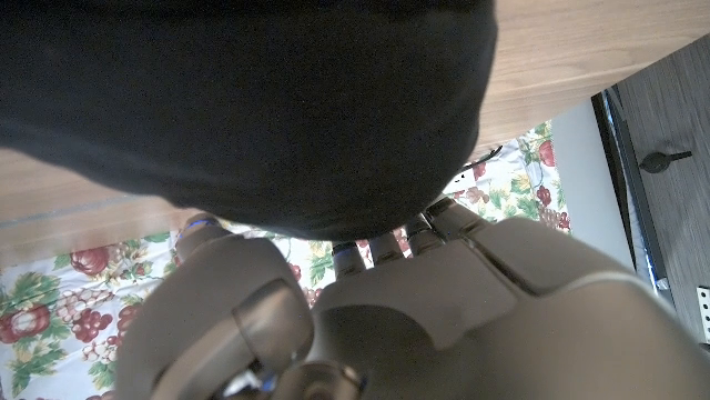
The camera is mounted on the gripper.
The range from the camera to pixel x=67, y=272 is 48.3 cm.
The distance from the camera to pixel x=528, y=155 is 73.1 cm.
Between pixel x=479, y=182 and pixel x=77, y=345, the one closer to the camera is pixel x=77, y=345.
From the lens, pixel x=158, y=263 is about 50.7 cm away.
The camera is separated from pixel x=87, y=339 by 48.1 cm.
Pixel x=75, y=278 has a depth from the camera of 48.6 cm.
